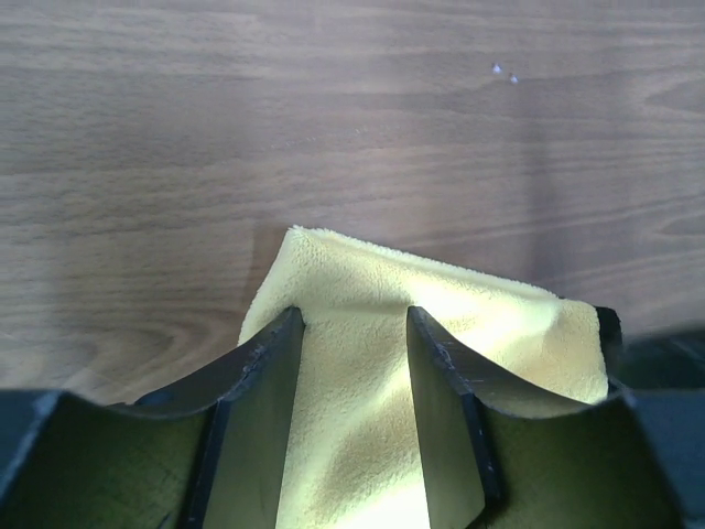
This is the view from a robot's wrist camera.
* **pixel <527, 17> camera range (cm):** 20.4
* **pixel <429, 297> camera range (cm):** 16.7
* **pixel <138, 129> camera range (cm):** 13.9
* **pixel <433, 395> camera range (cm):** 10.1
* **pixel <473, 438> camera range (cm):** 6.7
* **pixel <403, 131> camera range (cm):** 17.7
